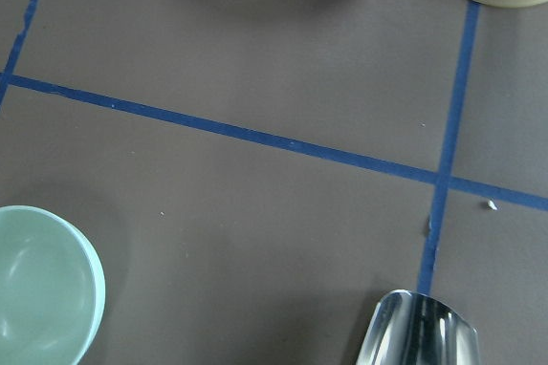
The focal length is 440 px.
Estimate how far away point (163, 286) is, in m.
0.353
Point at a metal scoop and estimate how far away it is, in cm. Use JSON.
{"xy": [415, 331], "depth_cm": 31.4}
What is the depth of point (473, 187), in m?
0.341
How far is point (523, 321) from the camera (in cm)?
31.8
